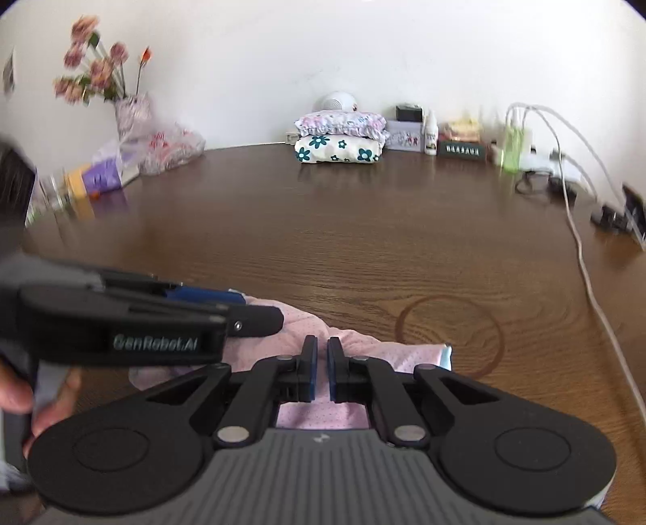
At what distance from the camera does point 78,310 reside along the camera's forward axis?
0.070 meters

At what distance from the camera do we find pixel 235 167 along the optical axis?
0.586 meters

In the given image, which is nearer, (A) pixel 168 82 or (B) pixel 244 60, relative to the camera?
(B) pixel 244 60

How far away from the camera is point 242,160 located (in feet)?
2.071

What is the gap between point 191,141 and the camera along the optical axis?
27.75 inches

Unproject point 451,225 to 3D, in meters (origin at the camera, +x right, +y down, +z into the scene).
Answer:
(0.143, -0.054, 0.313)

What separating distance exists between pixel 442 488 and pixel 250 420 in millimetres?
43

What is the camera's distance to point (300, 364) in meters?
0.103

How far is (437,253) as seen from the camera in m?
0.269

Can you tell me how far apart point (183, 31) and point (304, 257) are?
34.34 inches

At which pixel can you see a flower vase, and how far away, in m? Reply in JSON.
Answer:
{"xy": [129, 117], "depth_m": 0.719}

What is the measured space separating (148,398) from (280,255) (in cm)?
22.8

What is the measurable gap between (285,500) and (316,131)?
0.544m

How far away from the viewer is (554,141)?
51.5cm

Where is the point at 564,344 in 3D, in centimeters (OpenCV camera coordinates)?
(17.6, 5.2, 16.4)

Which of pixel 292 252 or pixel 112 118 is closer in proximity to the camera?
pixel 292 252

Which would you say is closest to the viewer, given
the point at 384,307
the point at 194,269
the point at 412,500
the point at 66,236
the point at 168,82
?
the point at 412,500

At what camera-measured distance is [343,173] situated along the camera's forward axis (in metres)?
0.481

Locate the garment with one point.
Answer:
[404,351]
